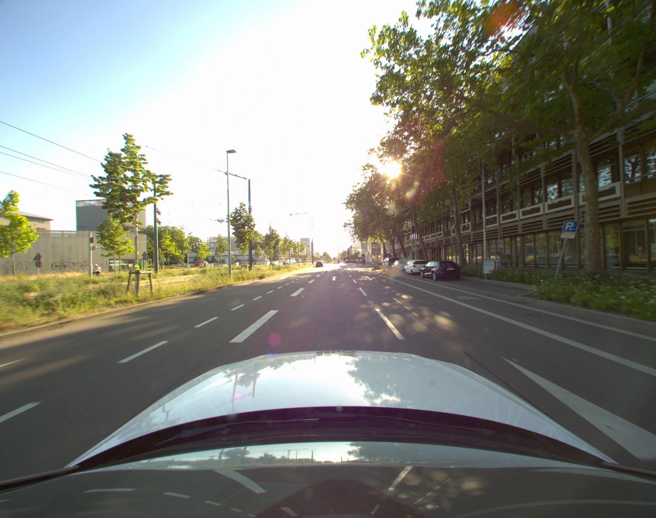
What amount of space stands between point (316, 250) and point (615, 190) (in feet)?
213

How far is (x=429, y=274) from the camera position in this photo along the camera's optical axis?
1862cm

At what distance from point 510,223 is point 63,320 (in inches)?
1114

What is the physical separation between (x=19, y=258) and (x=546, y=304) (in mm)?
50741

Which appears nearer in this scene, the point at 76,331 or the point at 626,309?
the point at 76,331

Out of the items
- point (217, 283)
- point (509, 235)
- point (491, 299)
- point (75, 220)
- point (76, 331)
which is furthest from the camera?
point (75, 220)

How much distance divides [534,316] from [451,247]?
105 feet

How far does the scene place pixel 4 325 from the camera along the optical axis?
532cm

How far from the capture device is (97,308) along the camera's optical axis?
7178 mm

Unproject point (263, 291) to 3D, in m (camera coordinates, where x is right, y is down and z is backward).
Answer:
(-3.35, 1.62, -11.87)

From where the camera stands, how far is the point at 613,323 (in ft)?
18.8

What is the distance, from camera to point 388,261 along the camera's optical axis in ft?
114

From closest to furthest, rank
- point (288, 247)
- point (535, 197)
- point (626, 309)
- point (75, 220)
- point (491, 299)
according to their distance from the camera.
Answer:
point (626, 309) → point (491, 299) → point (535, 197) → point (288, 247) → point (75, 220)

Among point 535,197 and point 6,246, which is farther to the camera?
point 6,246

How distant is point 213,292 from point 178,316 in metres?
4.98

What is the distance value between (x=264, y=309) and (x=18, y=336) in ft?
16.2

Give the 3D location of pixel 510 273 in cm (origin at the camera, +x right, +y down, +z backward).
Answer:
(1037, 90, -1428)

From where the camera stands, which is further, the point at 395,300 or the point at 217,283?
the point at 217,283

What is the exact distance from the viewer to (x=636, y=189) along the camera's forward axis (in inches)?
545

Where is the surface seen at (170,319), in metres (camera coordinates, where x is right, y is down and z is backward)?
(-4.10, 1.56, -6.22)

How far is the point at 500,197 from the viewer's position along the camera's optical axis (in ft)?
77.2

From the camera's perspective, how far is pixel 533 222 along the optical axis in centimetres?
2107

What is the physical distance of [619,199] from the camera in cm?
1372
